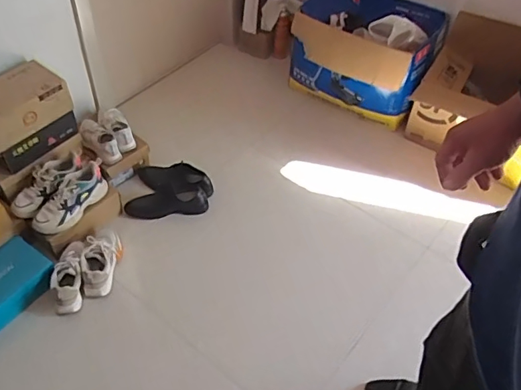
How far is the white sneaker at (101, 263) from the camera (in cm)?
168.7
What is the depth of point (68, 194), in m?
1.649
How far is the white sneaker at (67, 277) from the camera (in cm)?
161.2
